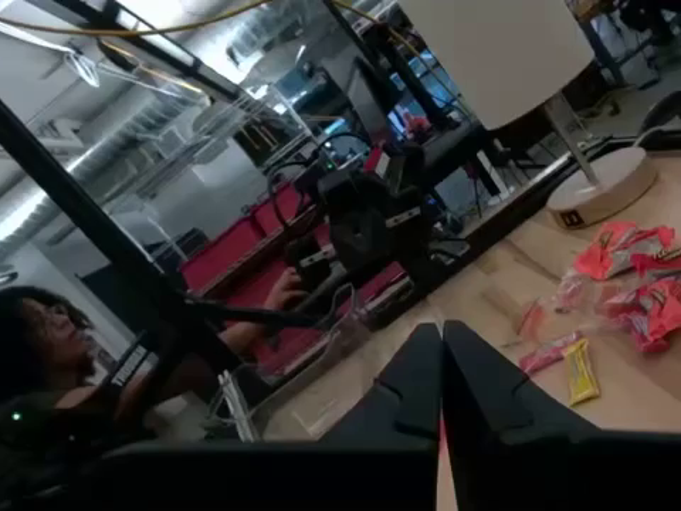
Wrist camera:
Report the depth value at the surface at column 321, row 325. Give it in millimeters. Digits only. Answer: 780
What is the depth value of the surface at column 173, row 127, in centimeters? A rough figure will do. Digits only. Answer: 390
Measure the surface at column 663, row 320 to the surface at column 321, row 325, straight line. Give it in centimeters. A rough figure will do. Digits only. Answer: 55
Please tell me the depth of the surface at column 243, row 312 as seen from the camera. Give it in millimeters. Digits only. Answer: 807
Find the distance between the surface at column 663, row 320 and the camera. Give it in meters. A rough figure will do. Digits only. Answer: 0.30
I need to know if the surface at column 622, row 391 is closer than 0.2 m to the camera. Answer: No.
